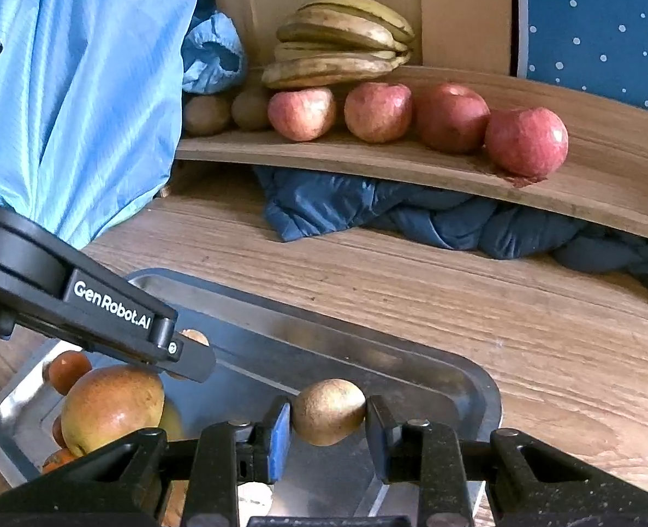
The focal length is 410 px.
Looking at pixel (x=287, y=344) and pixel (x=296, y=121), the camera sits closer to pixel (x=287, y=344).
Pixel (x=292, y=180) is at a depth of 38.1 centimetres.
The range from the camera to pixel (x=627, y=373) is 21.0 centimetres.
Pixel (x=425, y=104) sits 33.5 centimetres from the camera.
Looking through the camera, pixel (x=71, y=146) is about 35.9 centimetres away.
